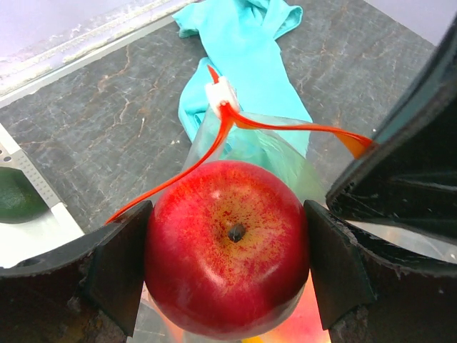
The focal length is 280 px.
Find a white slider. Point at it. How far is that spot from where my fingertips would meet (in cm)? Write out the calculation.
Where the fingertips would meet: pixel (228, 207), depth ≈ 14.9 cm
White slider: pixel (221, 93), depth ≈ 11.1 cm
Ahead = object depth - fingertip depth = 11.1 - 14.9 = -3.8 cm
Right of the fingertips ≈ -0.2 cm
Down from the fingertips ≈ -5.0 cm
Distance = √(ahead² + right² + down²) = √((-3.8)² + (-0.2)² + (-5.0)²) = 6.3 cm
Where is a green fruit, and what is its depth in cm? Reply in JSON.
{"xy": [23, 205], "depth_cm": 29.0}
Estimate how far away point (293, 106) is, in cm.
39.2
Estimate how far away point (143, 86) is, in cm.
42.9
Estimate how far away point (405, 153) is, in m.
0.08
